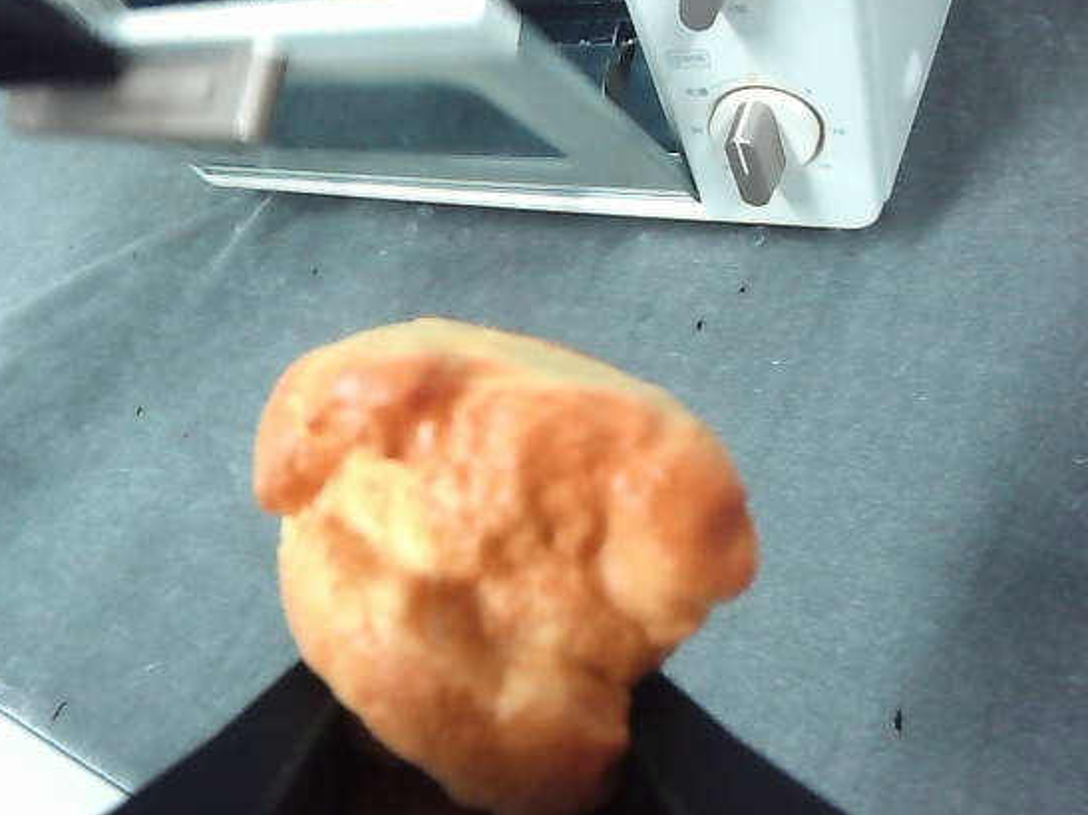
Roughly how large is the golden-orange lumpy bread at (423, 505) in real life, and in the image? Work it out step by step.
True span ≈ 4.6 cm
Edges: (269, 402), (660, 662)
Apparent span = √((660 − 269)² + (662 − 402)²) = 470 px
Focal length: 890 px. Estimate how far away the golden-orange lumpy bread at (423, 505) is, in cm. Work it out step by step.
Distance from the camera = focal length × true span / apparent span = 890 × 4.6 / 470 = 8.7 cm
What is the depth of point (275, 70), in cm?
20.5
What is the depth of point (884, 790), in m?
0.267
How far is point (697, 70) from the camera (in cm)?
28.3
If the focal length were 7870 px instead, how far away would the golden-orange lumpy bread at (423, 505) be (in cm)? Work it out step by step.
Distance from the camera = focal length × true span / apparent span = 7870 × 4.6 / 470 = 77.0 cm
